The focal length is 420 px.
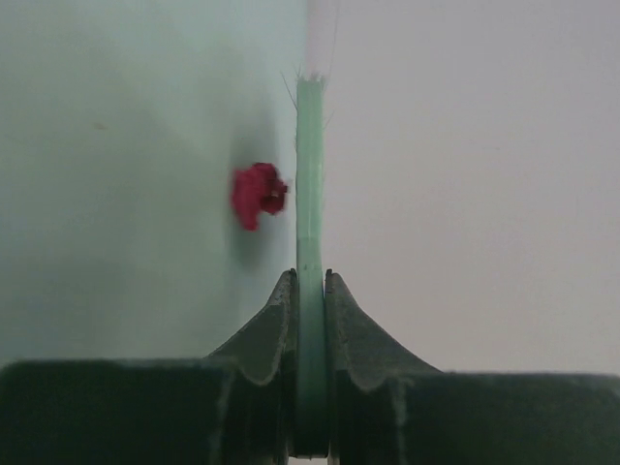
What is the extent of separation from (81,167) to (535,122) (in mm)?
320

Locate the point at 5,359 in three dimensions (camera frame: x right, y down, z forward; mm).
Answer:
(-72, 30, 99)

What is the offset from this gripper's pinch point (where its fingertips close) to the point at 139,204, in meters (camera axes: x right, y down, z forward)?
(-0.061, -0.027, -0.001)

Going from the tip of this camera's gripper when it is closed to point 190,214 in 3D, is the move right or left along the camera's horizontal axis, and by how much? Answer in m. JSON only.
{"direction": "left", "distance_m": 0.053}

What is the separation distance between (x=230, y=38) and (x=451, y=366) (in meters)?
0.254

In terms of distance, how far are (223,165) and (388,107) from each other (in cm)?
19.5

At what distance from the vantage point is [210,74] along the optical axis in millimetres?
205

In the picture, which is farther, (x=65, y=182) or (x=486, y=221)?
(x=486, y=221)

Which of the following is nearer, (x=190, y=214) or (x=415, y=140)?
(x=190, y=214)

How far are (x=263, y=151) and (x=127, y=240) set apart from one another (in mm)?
145

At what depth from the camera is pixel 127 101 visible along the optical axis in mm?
144

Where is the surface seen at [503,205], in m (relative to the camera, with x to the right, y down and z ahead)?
(0.145, -0.020, 0.311)

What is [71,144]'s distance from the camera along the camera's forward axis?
0.392 feet

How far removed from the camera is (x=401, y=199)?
0.332m

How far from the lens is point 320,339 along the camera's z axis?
0.094 meters

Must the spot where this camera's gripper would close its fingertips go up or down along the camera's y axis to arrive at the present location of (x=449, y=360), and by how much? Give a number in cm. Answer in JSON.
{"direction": "down", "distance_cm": 7.4}

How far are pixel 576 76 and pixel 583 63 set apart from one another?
0.012m

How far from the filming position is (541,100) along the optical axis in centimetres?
32.4

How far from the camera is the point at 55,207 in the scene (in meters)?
0.114

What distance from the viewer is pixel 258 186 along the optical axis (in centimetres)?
22.8

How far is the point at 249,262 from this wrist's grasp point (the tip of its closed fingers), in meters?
0.102

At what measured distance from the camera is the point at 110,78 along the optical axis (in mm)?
136

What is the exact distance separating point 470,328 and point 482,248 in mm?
60

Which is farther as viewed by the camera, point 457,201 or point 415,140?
point 415,140

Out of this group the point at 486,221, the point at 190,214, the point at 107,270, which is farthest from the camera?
the point at 486,221

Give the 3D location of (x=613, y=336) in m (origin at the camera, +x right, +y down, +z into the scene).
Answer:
(0.201, 0.069, 0.270)

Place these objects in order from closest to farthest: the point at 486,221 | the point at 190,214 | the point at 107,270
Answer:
the point at 107,270 < the point at 190,214 < the point at 486,221
